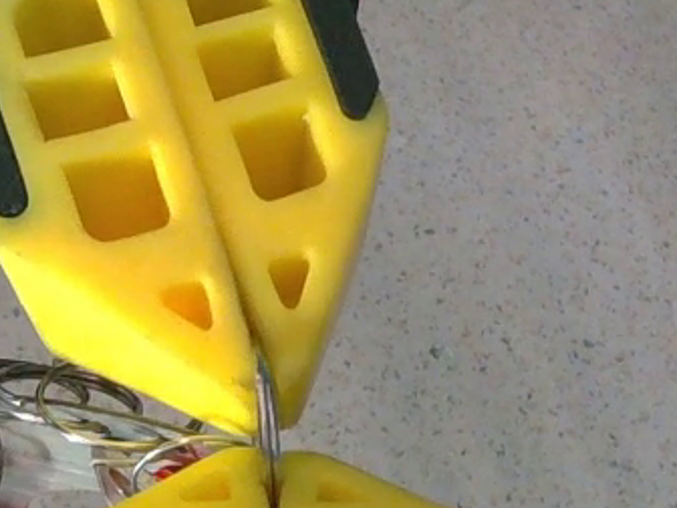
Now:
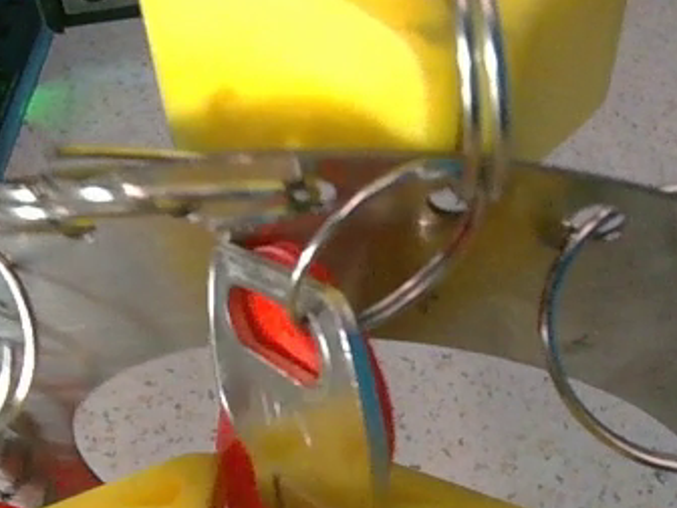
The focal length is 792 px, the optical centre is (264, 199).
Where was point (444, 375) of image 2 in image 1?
hidden
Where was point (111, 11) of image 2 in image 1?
moved
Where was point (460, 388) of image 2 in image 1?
hidden
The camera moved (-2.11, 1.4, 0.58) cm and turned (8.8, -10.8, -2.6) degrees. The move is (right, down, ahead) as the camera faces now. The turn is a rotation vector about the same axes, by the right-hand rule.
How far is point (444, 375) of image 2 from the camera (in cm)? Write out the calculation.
Same point in image 1: hidden, so can't triangulate
Depth ≈ 32.2 cm
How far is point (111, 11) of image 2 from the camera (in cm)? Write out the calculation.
Same point in image 1: it moved, so can't triangulate
Depth ≈ 14.5 cm
